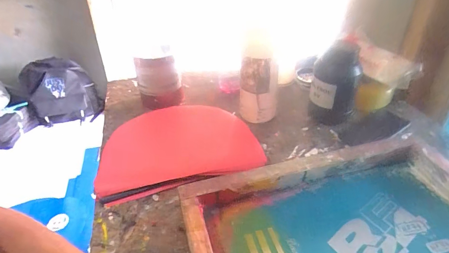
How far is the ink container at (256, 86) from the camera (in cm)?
68.4
